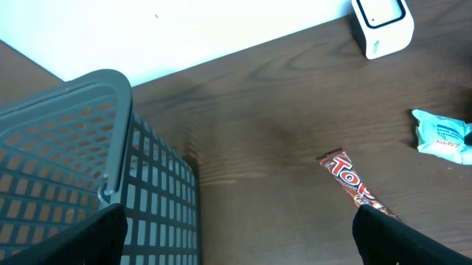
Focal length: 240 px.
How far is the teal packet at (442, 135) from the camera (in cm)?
40.2
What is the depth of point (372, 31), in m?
0.468
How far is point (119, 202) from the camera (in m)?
0.226
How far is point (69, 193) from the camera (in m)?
0.466
